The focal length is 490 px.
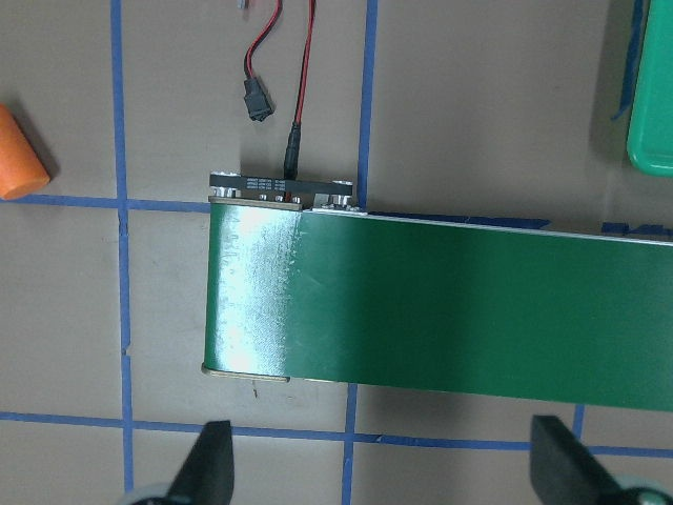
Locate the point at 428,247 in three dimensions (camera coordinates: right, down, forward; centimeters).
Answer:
(7.6, -0.6, 41.8)

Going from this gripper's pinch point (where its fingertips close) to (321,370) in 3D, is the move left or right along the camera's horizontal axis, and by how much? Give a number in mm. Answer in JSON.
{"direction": "left", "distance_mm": 29}

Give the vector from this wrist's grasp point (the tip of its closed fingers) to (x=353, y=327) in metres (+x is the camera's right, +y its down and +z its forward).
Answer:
(0.000, 0.007, 0.269)

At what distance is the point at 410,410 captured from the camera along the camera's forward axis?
51.8cm

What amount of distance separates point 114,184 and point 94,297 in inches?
4.72

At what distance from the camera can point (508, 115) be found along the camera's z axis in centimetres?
46.6

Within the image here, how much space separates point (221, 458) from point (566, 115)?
45.5cm

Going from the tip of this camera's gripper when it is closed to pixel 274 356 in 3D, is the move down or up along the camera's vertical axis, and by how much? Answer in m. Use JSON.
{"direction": "down", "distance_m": 0.033}

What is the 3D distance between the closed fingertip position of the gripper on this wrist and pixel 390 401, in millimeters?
372

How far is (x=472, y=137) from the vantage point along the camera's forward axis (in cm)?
47.0

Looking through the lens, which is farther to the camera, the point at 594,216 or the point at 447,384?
the point at 594,216

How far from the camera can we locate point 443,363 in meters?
0.433

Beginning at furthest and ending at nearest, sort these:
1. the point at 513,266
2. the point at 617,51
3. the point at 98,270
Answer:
the point at 98,270 → the point at 617,51 → the point at 513,266

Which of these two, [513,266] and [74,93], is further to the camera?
[74,93]

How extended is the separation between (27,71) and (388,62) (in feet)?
1.145

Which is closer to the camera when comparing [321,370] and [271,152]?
[321,370]

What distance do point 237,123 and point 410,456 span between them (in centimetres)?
39.1

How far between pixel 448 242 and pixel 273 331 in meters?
0.171

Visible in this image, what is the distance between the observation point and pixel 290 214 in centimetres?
41.7

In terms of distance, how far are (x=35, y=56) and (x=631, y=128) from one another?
56.6 cm

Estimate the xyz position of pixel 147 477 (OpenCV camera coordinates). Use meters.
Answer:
(-0.213, 0.247, 0.541)

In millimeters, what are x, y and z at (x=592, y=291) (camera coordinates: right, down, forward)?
(219, 32, 422)

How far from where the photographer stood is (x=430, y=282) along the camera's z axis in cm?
42.2

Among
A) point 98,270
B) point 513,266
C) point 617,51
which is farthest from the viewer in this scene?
point 98,270

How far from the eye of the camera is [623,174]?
0.472 metres

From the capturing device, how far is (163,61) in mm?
465

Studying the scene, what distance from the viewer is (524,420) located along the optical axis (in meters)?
0.517
